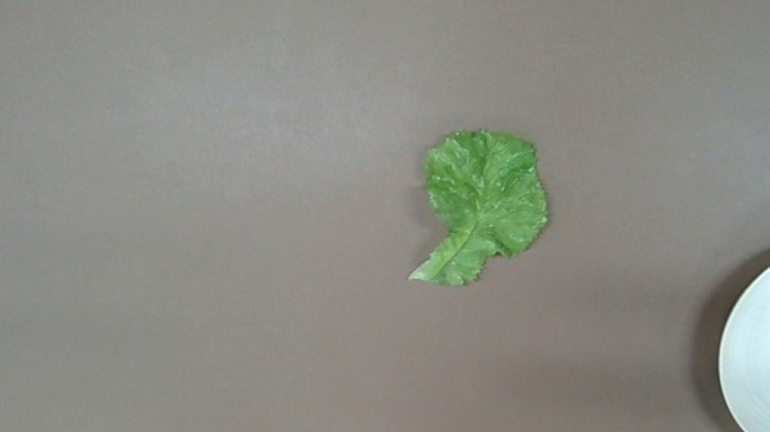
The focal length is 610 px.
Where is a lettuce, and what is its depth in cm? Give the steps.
Location: (481, 180)
Opposite edges: (474, 277), (494, 132)
Apparent size = sqrt((494 - 474)**2 + (277 - 132)**2) = 146 px
True size ~ 14.2 cm
Distance from the camera = focal length * true size / apparent size = 610 * 14.2 / 146 = 59.3 cm
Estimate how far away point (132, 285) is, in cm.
62.7
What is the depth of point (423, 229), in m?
0.603
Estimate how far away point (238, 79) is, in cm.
58.6
